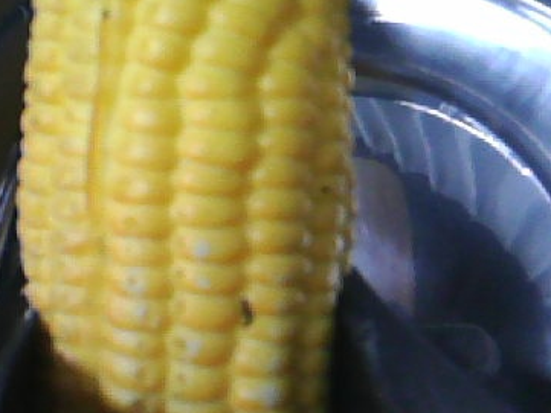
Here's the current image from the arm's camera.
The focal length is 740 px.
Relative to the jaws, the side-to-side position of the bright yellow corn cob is 0.001 meters to the right.
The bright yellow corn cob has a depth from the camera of 0.082 meters.
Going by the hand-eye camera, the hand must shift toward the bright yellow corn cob up.
